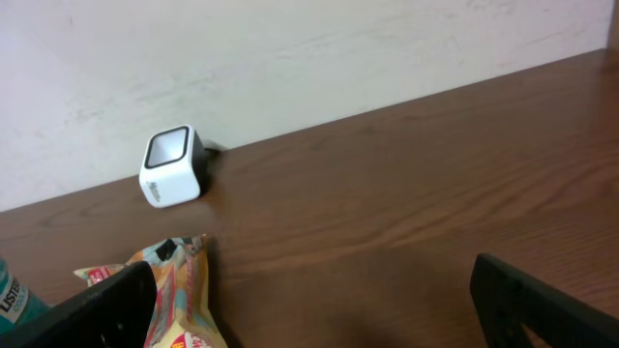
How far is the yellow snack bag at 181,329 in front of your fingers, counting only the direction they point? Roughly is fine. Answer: 9 cm or so.
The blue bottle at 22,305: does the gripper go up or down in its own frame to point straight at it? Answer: Go down.
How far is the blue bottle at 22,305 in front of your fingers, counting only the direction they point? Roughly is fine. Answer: 13 cm or so.
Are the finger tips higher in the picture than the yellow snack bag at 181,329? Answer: Yes.
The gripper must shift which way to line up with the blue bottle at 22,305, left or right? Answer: For the blue bottle at 22,305, it's left.
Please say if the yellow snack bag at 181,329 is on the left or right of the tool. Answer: The answer is left.
